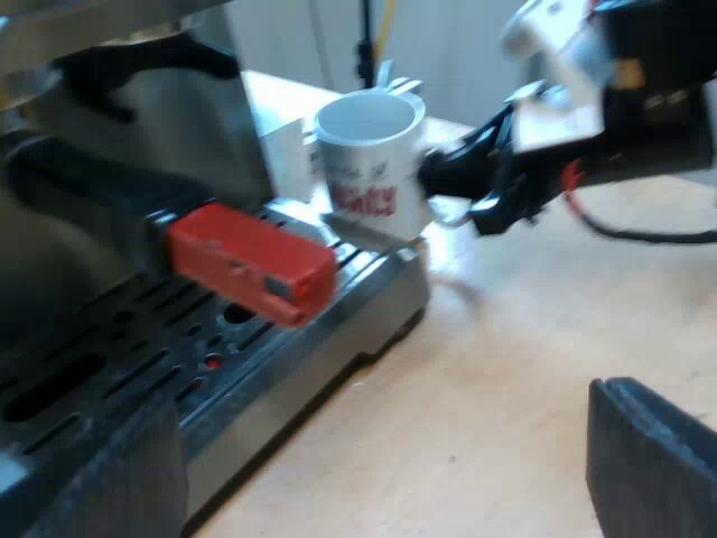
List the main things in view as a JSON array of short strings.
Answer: ["white mug with red lettering", "metal machine with a slotted drip tray", "black handle with a red end", "black and white robot arm", "light brown tabletop", "dark gripper fingers"]
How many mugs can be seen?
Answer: There is one mug.
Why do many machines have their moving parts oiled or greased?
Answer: Lubrication reduces friction and wear between the moving parts.
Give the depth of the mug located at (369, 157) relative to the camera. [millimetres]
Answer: 470 millimeters.
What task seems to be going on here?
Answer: Making coffee with an espresso machine
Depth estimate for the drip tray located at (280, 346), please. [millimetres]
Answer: 361 millimeters.
